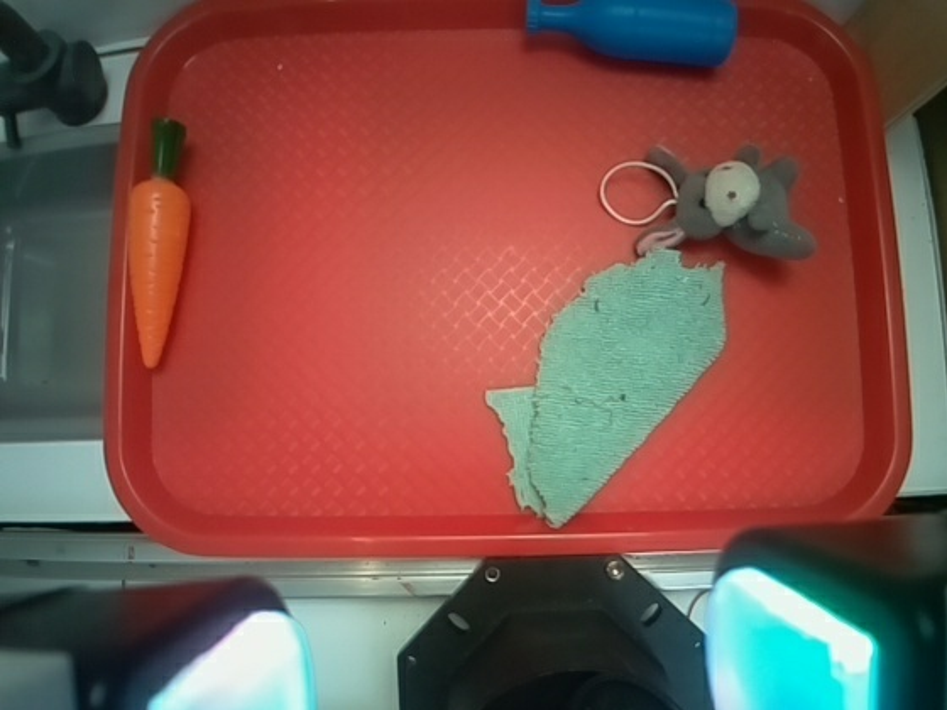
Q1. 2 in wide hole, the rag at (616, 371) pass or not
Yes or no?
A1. No

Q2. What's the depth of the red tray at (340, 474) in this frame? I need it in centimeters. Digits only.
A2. 29.1

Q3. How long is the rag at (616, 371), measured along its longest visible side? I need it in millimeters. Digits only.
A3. 148

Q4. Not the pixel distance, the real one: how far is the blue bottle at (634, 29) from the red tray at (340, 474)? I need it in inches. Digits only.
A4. 11.0

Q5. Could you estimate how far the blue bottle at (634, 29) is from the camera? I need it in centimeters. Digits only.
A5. 28.2

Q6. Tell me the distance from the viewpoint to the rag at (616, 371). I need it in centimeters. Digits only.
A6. 29.1

